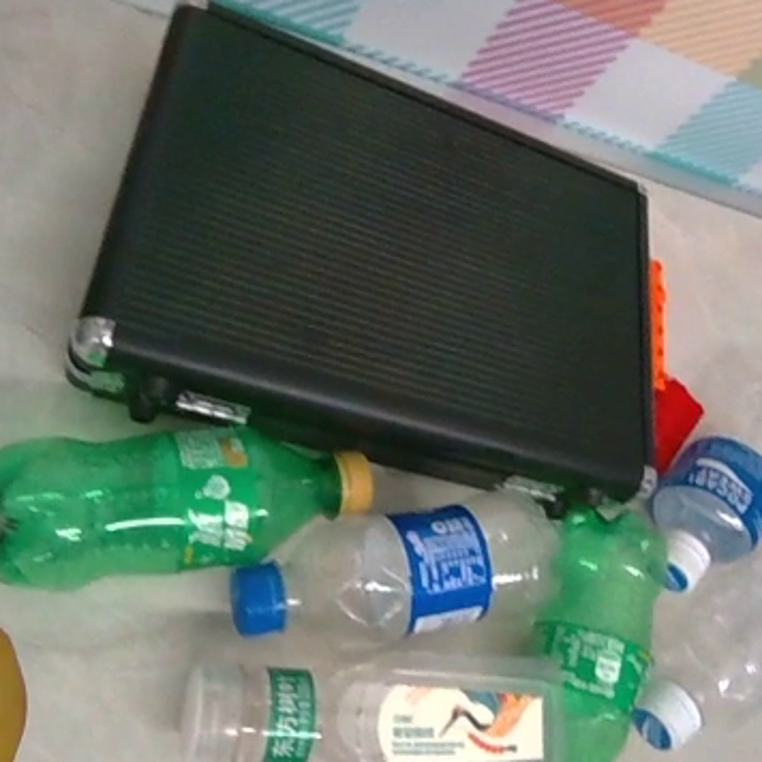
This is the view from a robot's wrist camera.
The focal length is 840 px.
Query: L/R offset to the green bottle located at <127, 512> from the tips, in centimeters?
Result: left 12.0
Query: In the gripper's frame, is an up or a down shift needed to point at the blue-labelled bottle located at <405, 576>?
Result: down
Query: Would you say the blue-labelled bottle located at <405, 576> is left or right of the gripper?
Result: left
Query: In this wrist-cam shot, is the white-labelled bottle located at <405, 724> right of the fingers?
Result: no
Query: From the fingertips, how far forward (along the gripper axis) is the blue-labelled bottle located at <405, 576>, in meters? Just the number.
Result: 0.223
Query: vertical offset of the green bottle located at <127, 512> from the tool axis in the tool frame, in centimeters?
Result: down 12.8
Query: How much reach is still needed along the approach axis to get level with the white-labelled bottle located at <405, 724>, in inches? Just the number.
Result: 6.9
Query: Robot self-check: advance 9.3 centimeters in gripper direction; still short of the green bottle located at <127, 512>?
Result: yes
